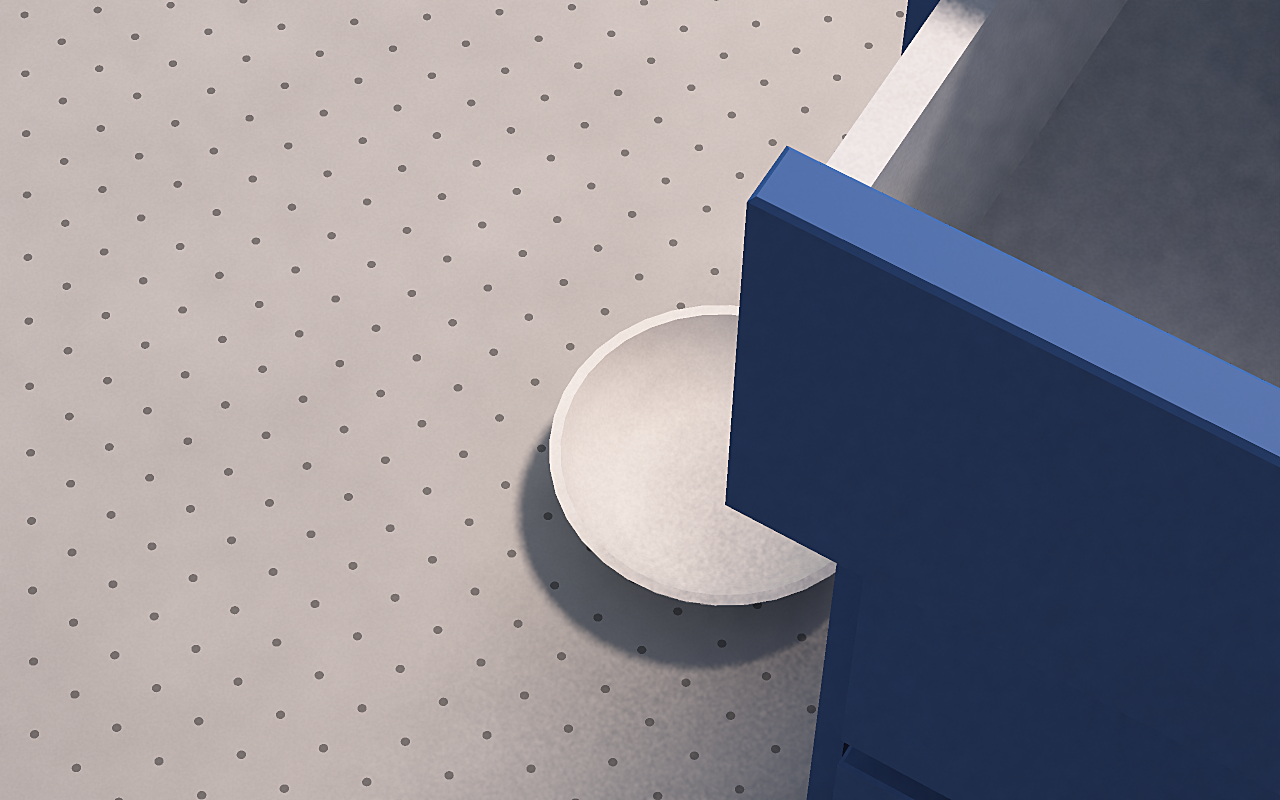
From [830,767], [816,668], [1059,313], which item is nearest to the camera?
[1059,313]

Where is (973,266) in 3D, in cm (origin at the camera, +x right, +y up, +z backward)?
(4.9, 2.0, -54.8)

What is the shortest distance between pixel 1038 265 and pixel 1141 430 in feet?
0.38

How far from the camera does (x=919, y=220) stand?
552mm

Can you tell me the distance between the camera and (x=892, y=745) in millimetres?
827

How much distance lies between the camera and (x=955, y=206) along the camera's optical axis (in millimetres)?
637

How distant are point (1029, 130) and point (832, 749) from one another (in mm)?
248

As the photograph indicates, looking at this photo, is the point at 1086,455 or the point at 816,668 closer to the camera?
the point at 1086,455

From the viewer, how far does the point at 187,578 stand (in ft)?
3.24

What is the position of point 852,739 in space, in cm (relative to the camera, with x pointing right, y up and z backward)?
(4.8, -7.6, -83.6)

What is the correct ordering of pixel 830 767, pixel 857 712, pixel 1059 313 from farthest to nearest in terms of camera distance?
pixel 830 767
pixel 857 712
pixel 1059 313

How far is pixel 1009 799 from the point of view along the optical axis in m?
0.82

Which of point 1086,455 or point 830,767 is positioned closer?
point 1086,455

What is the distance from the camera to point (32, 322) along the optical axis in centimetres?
102.8

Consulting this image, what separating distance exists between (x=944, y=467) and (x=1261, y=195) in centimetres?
11.5

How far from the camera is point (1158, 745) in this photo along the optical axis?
761 mm

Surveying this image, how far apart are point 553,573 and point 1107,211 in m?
0.35

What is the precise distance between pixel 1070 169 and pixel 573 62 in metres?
0.42

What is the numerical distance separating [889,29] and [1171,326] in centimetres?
44.4

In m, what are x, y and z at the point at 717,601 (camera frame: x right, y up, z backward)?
(0.020, -0.052, -0.961)

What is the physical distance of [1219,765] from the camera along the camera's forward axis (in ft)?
2.47

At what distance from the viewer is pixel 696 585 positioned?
97.7 cm
